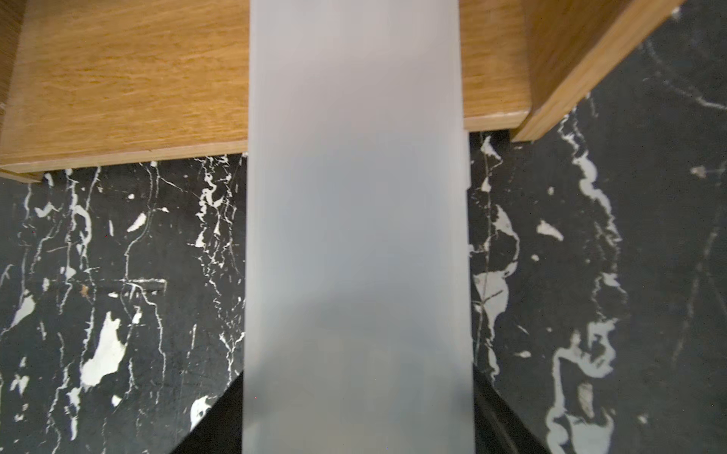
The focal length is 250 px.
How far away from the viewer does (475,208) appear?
0.410ft

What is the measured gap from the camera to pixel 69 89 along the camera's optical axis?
6.44 inches

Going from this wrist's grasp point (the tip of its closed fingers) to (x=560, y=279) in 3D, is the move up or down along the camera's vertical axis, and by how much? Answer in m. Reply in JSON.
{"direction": "up", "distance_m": 0.030}

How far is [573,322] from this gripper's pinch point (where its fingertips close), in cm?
9.8

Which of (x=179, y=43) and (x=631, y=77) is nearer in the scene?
(x=631, y=77)

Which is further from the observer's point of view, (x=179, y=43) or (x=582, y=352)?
(x=179, y=43)

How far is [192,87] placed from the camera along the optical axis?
0.145 meters

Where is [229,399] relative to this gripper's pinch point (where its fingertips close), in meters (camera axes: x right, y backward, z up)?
(-0.037, 0.020, 0.004)

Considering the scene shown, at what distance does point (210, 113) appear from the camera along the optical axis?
0.140 m

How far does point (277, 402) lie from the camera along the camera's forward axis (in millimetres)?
73

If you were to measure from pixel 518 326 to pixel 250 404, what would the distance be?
4.44 inches

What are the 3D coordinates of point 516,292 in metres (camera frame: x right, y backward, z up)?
(0.075, -0.117, -0.027)

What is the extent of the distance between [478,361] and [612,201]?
9.0 centimetres

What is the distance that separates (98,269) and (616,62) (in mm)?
271

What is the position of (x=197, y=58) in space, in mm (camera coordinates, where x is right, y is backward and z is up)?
(-90, -147, 93)

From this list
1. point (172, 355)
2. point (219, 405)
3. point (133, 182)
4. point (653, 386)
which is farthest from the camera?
point (133, 182)

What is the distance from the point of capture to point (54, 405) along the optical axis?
16.0 cm

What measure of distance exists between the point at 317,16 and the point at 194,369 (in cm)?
17.1

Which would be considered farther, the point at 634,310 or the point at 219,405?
the point at 634,310

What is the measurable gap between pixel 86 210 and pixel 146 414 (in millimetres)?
133

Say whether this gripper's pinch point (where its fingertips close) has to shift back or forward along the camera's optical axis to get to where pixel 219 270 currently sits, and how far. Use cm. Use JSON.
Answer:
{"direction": "forward", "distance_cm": 5.4}

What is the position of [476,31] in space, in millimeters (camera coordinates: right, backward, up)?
(54, -112, 81)

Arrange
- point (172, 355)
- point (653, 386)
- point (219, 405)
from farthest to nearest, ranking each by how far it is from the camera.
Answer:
point (172, 355) → point (653, 386) → point (219, 405)

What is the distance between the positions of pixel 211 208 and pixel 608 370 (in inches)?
8.32

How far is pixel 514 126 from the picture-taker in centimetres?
11.4

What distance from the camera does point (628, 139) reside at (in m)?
0.116

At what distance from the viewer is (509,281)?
0.118m
